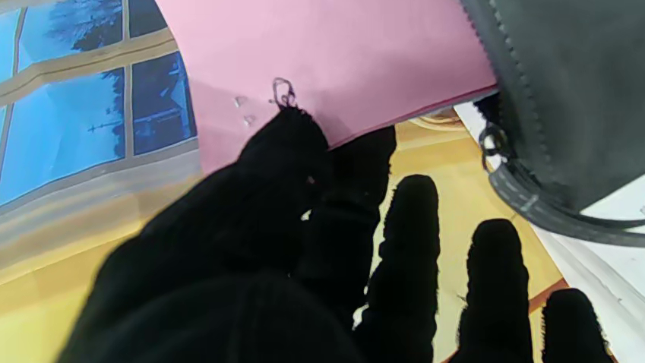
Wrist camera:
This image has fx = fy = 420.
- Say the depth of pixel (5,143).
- Roughly 0.668 m.
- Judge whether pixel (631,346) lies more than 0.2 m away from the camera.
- Yes.
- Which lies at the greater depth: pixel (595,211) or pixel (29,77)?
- Pixel (29,77) is further.
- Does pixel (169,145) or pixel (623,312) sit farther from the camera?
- Looks like pixel (169,145).
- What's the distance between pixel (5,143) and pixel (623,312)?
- It's about 0.846 m.
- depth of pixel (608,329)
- That's 0.415 m.
